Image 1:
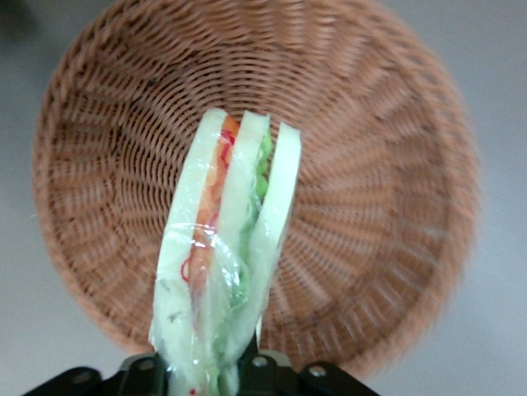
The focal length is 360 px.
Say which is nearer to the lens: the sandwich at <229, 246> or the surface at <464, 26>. The sandwich at <229, 246>.
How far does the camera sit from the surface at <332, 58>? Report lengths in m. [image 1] 0.231 m.
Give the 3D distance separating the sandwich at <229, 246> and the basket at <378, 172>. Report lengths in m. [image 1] 0.159 m.
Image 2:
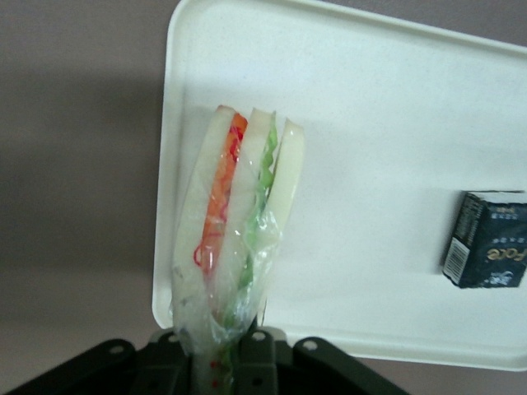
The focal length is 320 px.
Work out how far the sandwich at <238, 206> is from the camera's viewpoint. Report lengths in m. 0.133 m.
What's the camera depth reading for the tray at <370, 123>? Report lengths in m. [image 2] 0.224 m.
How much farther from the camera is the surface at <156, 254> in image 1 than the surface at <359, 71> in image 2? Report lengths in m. 0.085 m.
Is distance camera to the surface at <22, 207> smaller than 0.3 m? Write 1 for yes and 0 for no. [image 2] 1
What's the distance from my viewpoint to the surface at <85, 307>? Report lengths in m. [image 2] 0.270 m.
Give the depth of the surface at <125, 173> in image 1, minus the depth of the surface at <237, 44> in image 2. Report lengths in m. 0.078 m.
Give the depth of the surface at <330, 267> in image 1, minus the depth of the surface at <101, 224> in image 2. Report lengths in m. 0.038 m.
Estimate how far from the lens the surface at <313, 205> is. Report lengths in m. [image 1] 0.268 m.
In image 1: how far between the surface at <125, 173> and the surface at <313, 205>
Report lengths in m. 0.147 m.
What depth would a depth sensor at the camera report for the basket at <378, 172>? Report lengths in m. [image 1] 0.253 m.
